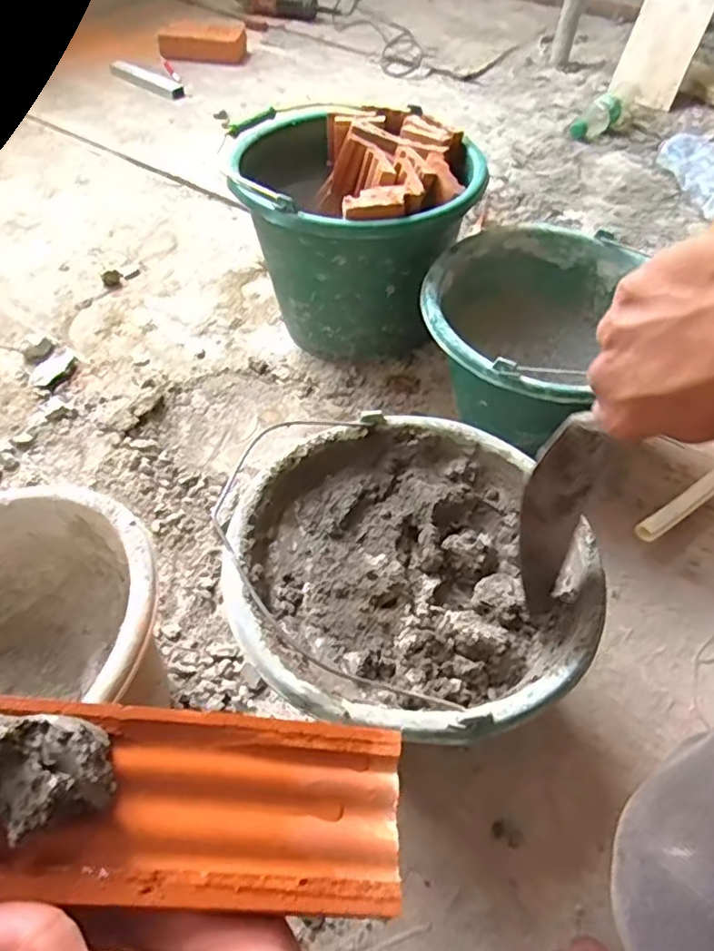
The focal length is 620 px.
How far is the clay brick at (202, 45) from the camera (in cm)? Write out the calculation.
Edge pixels: (156, 39), (247, 44)
Actual size ≈ 22.0 cm
Size in the image = sqrt((247 - 156)^2 + (44 - 39)^2) = 91 px
Depth = focal length * actual size / size in the image = 620 * 22.0 / 91 = 149.9 cm
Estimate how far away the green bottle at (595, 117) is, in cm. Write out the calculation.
Edge pixels: (575, 140), (618, 97)
Actual size ≈ 12.6 cm
Size in the image = sqrt((618 - 575)^2 + (140 - 97)^2) = 61 px
Depth = focal length * actual size / size in the image = 620 * 12.6 / 61 = 128.1 cm
